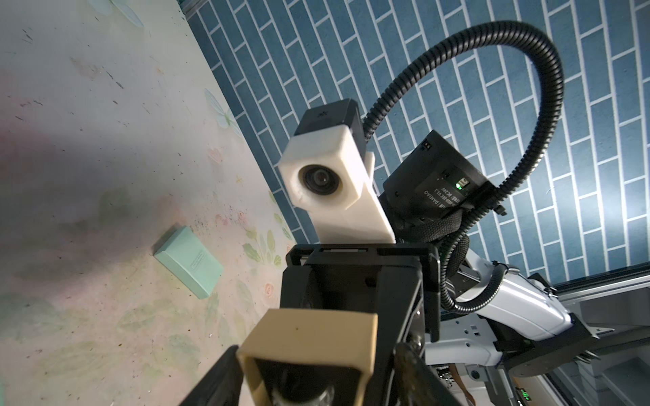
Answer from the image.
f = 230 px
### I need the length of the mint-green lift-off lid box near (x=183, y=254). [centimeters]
8.0 cm

